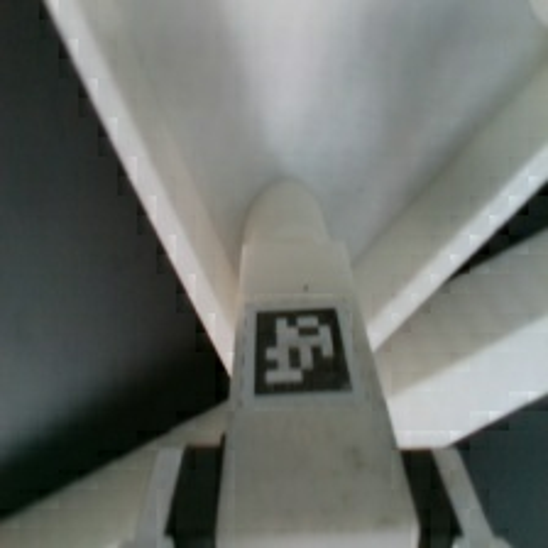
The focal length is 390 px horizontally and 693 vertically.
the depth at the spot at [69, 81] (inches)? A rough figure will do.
5 in.

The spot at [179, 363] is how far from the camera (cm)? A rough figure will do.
16 cm.

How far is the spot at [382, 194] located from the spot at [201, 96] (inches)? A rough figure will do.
3 in.

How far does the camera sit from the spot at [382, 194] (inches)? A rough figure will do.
6 in.

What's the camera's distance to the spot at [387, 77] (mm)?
139 mm.

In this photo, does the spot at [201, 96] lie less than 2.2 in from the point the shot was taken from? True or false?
False.

